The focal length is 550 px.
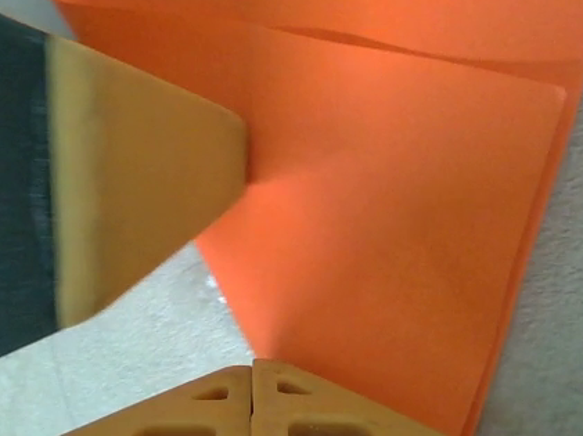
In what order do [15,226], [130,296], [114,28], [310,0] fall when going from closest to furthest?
[15,226], [310,0], [114,28], [130,296]

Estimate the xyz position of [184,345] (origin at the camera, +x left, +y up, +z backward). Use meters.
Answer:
(0.023, -0.027, -0.118)

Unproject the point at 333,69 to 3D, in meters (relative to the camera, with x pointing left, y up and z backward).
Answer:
(-0.006, 0.023, -0.083)

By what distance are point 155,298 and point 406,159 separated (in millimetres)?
70

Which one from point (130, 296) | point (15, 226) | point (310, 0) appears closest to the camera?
point (15, 226)

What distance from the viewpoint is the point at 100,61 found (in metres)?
0.06

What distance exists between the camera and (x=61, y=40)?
5.9 centimetres

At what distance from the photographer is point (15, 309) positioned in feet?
0.21

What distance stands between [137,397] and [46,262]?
0.08 metres

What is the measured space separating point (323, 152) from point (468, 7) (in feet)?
0.09

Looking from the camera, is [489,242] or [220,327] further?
[220,327]

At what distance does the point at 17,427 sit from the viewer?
0.17 m

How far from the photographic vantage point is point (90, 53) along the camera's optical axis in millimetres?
61

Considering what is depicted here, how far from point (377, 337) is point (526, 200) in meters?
0.03

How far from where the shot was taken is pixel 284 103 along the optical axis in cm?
8.8

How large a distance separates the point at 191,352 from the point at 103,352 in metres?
0.03

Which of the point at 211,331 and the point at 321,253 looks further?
the point at 211,331

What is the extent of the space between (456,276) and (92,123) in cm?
4.9

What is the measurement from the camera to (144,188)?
0.233 ft

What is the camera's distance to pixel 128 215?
0.07 metres

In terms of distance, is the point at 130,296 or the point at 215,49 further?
the point at 130,296

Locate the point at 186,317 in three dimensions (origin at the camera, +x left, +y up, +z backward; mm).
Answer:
(22, -21, -115)

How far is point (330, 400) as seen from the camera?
3.09 inches
